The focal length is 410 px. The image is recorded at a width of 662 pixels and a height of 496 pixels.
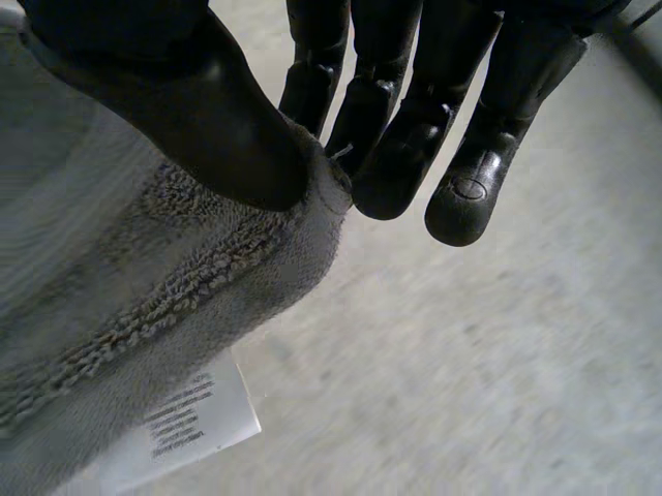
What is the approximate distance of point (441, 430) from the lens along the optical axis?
60.4 centimetres

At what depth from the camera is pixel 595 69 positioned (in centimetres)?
107.7

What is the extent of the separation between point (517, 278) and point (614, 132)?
569mm

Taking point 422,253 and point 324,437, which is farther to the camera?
point 422,253

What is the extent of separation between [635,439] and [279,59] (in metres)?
0.93

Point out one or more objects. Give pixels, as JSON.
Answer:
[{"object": "white label", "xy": [197, 423]}]

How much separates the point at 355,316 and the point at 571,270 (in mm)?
485

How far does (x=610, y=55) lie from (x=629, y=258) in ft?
2.06

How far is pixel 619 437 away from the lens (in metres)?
0.71

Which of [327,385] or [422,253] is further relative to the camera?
[422,253]

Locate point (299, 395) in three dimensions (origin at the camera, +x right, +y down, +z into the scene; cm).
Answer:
(-3.8, 20.5, 55.2)

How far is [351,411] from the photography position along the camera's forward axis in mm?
568

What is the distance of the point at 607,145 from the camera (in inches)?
38.86

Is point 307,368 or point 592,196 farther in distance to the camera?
point 592,196

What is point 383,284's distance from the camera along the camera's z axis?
25.65 inches

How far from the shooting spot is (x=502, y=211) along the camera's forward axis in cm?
79.4

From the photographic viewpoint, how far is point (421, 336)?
0.65m

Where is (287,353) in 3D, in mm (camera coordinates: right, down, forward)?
(-56, 152, 566)
